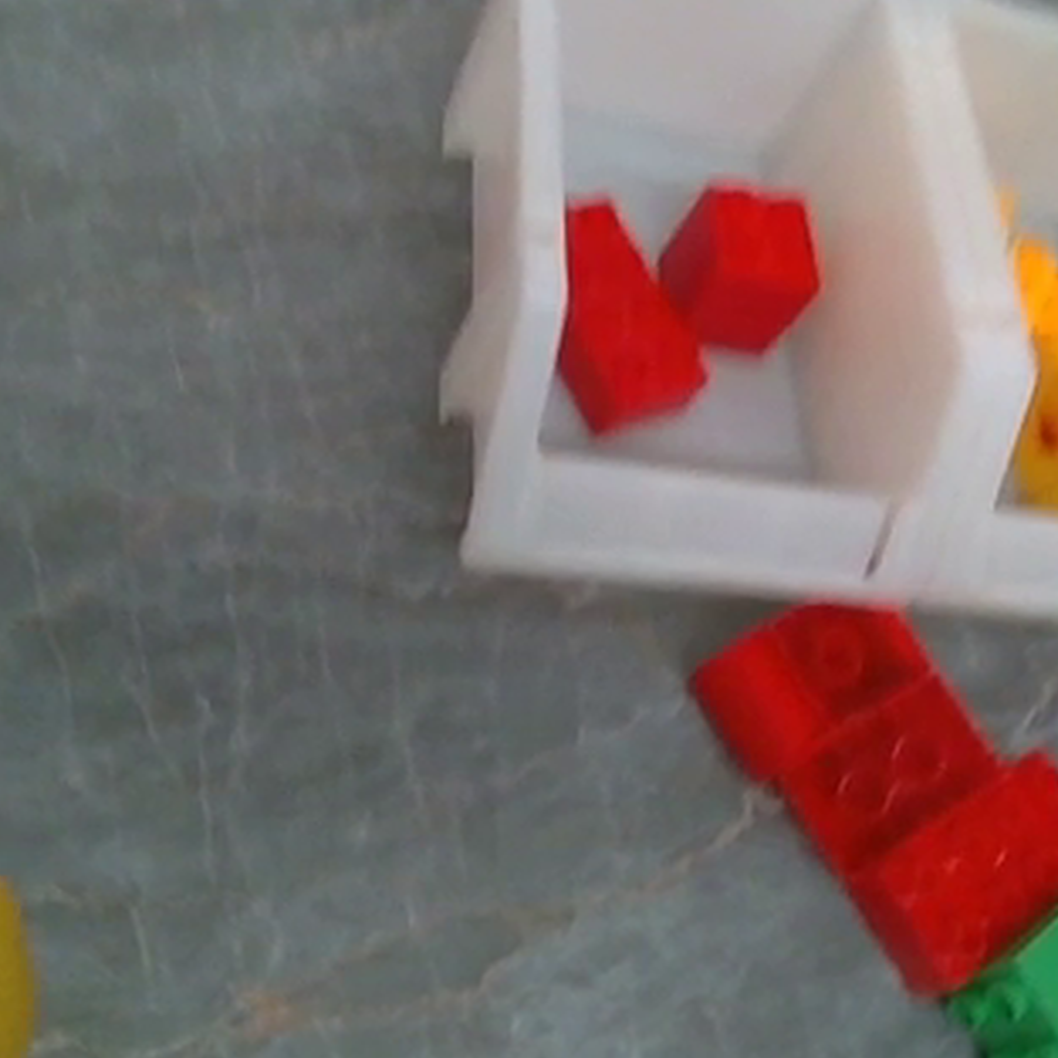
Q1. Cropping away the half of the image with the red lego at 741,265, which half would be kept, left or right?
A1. left

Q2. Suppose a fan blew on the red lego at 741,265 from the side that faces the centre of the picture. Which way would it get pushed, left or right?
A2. right

